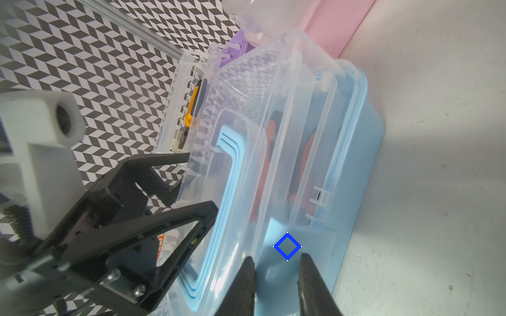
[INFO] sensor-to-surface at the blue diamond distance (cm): 9
